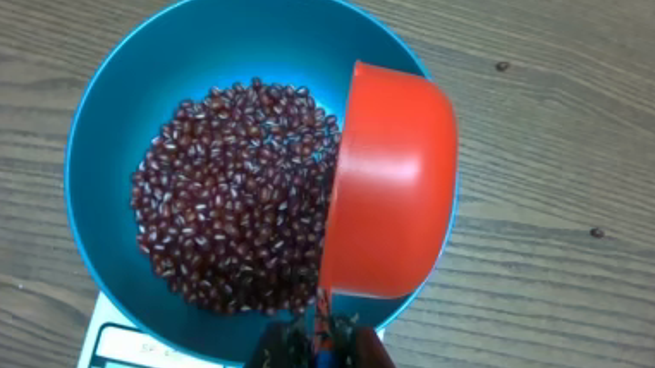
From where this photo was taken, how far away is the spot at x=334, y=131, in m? Close to 0.303 meters.
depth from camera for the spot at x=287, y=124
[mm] Close to 297 millimeters.
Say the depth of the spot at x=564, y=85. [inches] It's 14.9 inches away.
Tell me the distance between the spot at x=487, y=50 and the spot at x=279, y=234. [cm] ~20.1 centimeters
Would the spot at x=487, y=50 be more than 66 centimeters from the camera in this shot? No.
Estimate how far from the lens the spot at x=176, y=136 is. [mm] I'd estimate 285 millimeters.
